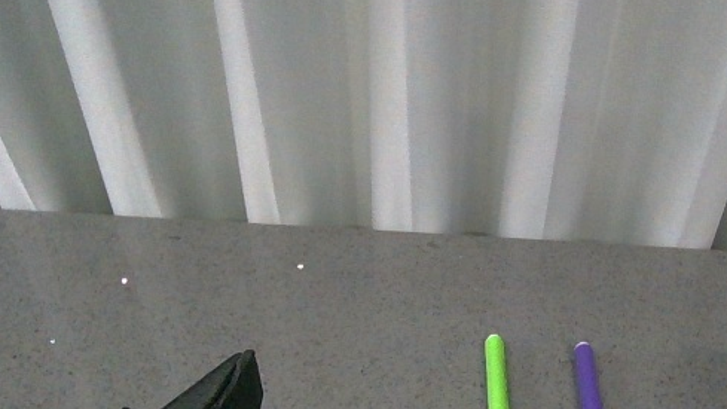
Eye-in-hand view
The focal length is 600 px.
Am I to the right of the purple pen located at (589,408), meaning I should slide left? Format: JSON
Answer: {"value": false}
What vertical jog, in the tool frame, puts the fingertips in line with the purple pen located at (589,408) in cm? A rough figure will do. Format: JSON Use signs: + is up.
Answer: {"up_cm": -26}
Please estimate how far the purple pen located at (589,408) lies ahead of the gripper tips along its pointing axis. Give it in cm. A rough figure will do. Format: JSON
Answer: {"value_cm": 25}
